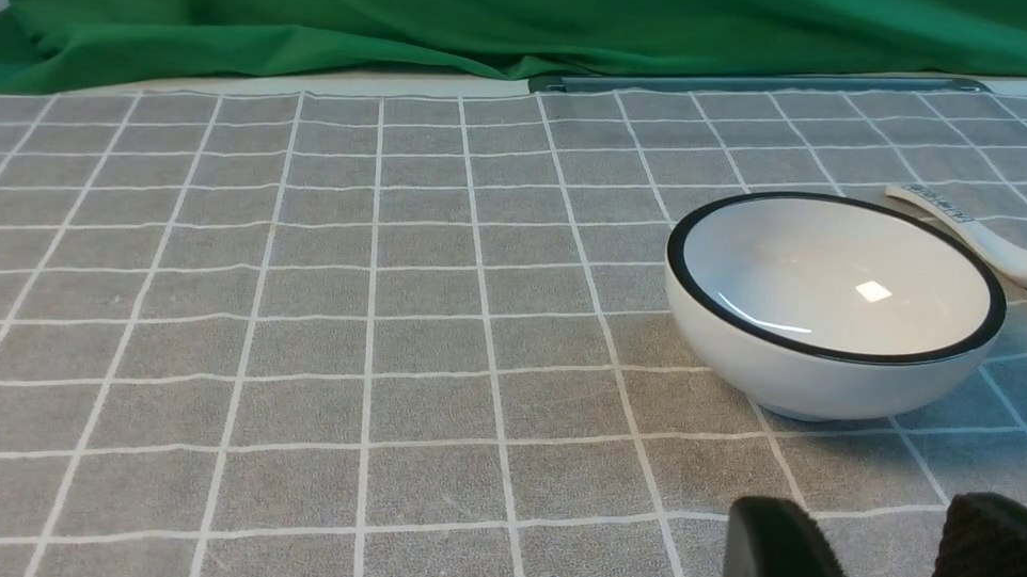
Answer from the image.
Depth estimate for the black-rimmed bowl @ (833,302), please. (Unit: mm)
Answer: Its depth is about 367 mm.
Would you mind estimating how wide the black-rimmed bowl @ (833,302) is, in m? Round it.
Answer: Around 0.11 m, I'd say.
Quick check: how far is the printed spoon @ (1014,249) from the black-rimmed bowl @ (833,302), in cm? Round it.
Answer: 14 cm
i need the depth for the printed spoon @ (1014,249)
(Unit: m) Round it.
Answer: The depth is 0.44 m.
